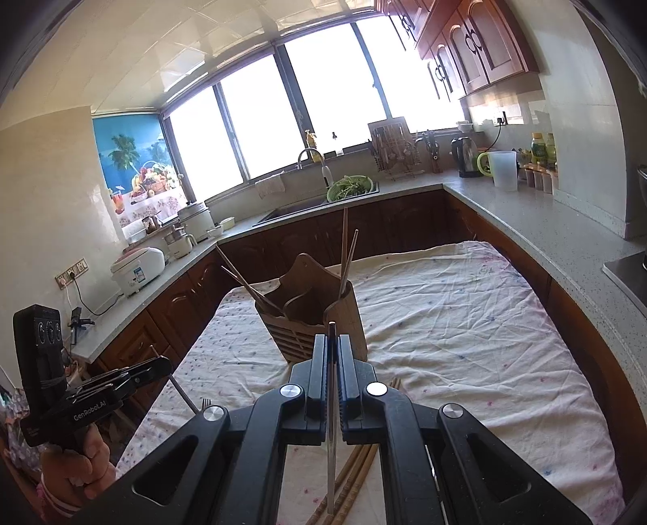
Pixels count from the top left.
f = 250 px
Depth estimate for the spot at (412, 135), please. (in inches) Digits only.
56.5
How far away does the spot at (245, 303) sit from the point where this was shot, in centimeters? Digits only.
69.5
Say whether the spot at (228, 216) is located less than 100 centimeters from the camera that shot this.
no
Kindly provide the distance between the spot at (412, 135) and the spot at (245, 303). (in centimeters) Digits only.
151.6
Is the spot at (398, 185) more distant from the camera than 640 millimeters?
yes
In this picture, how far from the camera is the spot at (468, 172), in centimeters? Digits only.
110.4
